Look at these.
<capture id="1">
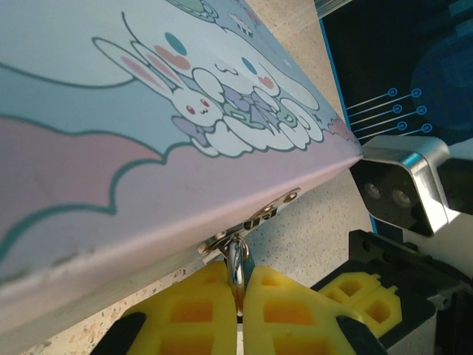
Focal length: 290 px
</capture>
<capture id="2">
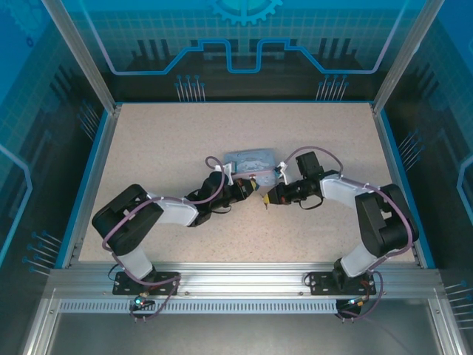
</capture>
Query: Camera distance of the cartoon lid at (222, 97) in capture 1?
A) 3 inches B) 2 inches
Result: A) 3 inches
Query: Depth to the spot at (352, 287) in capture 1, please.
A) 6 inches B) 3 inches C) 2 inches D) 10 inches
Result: A) 6 inches
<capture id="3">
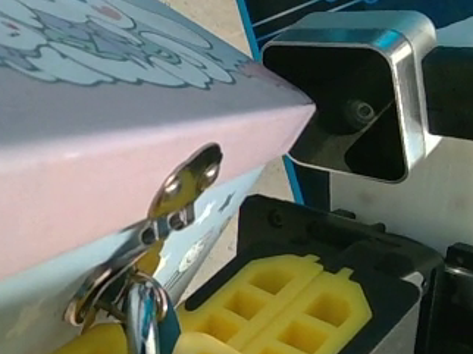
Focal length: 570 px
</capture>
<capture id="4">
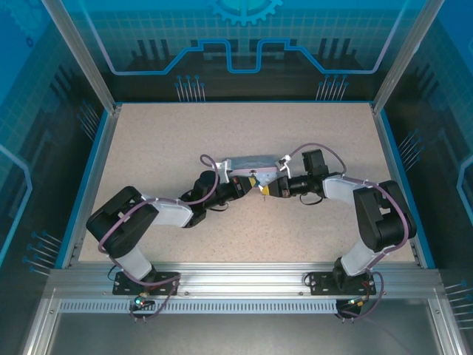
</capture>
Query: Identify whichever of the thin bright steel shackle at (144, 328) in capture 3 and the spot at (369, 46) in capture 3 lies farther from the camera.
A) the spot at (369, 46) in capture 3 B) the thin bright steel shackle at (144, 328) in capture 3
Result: A) the spot at (369, 46) in capture 3
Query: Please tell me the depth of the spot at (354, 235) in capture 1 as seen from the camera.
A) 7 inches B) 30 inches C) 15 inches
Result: A) 7 inches
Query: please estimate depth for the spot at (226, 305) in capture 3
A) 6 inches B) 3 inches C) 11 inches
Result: A) 6 inches
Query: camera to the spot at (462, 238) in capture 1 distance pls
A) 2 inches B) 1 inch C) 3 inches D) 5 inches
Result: D) 5 inches
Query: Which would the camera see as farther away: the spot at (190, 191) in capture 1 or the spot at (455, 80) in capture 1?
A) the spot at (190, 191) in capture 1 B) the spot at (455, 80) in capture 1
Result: B) the spot at (455, 80) in capture 1
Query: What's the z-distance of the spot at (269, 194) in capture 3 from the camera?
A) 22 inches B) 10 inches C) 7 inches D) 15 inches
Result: A) 22 inches
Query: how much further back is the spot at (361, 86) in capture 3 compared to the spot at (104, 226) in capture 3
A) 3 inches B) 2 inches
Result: A) 3 inches
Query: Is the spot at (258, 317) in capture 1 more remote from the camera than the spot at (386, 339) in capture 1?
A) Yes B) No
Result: B) No
